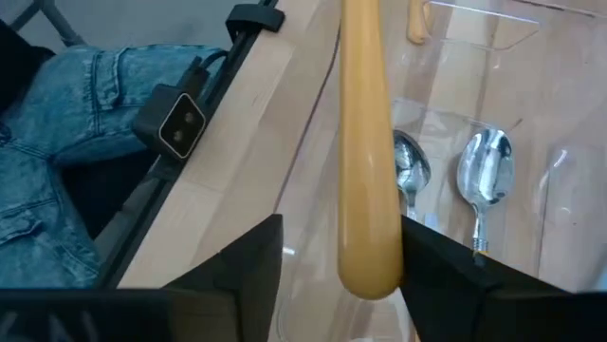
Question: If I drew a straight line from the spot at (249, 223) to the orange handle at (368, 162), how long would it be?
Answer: 17.1 cm

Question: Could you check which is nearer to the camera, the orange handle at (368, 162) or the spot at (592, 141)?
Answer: The orange handle at (368, 162)

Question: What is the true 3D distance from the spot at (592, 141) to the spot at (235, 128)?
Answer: 30.4 cm

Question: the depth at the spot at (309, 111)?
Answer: 28.1 cm

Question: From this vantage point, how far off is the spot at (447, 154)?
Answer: 25.8 cm

